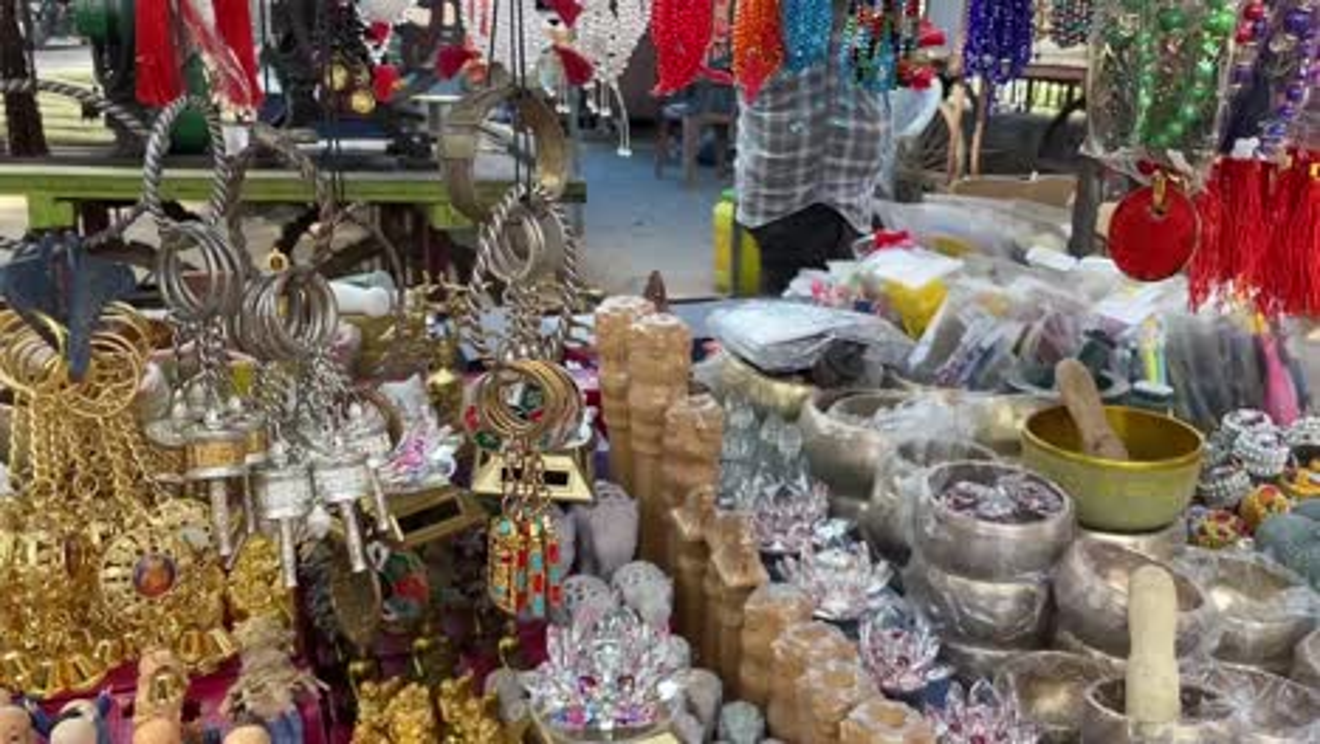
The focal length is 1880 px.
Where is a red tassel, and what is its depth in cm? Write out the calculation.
Location: (1208, 246)
Opposite edges: (1200, 305), (1217, 170)
Span in pixels = sqrt((1217 - 1200)^2 + (305 - 170)^2) = 136 px
Real span: about 9.1 cm
Depth = focal length * real span / span in pixels = 1880 * 9.1 / 136 = 125.8 cm
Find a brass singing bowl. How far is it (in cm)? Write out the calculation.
Location: (1118, 480)
Opposite edges: (1022, 449), (1194, 483)
Span in pixels = sqrt((1194 - 1022)^2 + (483 - 449)^2) = 175 px
Real span: about 11.3 cm
Depth = focal length * real span / span in pixels = 1880 * 11.3 / 175 = 121.4 cm
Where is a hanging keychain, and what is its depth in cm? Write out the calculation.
Location: (526, 500)
Opposite edges: (523, 610), (531, 362)
Span in pixels = sqrt((531 - 523)^2 + (610 - 362)^2) = 248 px
Real span: about 14.0 cm
Depth = focal length * real span / span in pixels = 1880 * 14.0 / 248 = 106.1 cm
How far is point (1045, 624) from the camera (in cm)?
115.2
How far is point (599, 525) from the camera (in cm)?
115.3
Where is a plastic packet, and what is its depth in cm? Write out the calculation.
Location: (799, 333)
Opposite edges: (712, 331), (909, 339)
Span in pixels = sqrt((909 - 712)^2 + (339 - 331)^2) = 197 px
Real span: about 15.0 cm
Depth = focal length * real span / span in pixels = 1880 * 15.0 / 197 = 143.1 cm
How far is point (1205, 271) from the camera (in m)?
1.26
